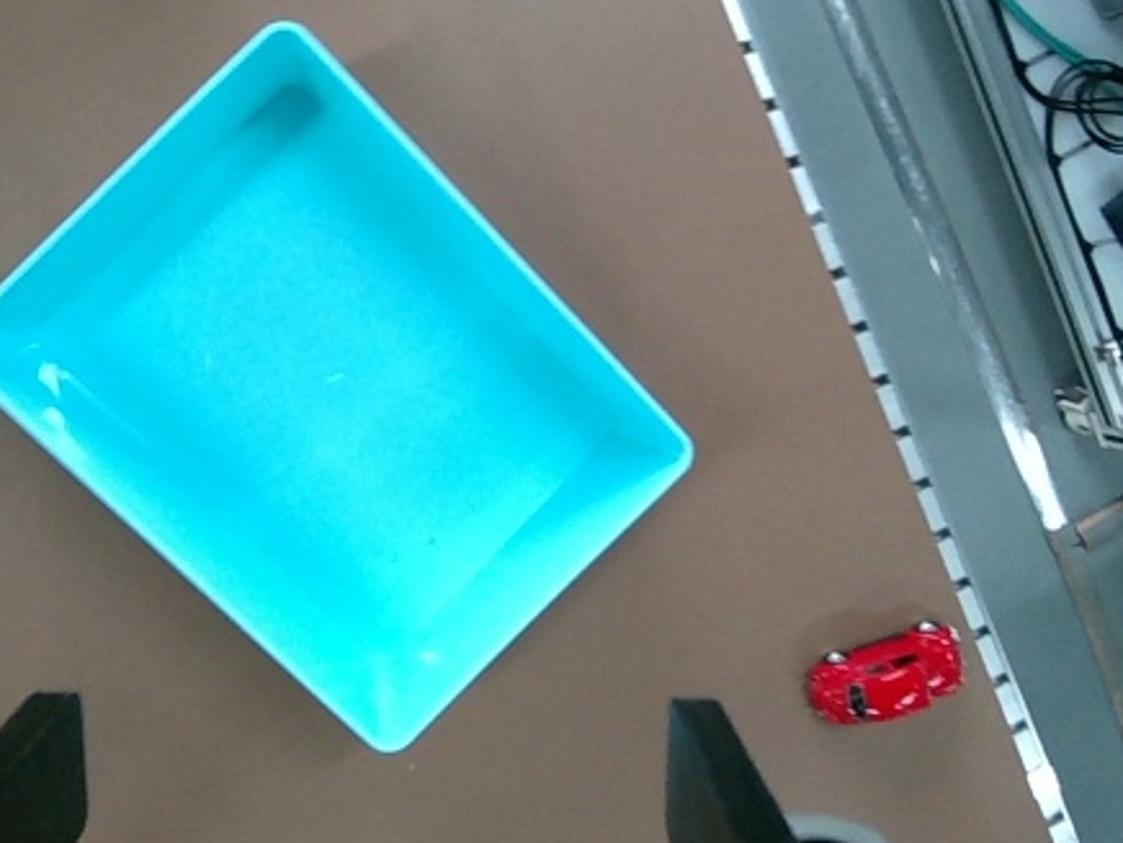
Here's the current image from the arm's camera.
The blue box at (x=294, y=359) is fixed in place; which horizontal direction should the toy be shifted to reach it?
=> Left
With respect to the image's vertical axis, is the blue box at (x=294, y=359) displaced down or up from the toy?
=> Up
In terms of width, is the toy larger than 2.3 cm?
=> Yes
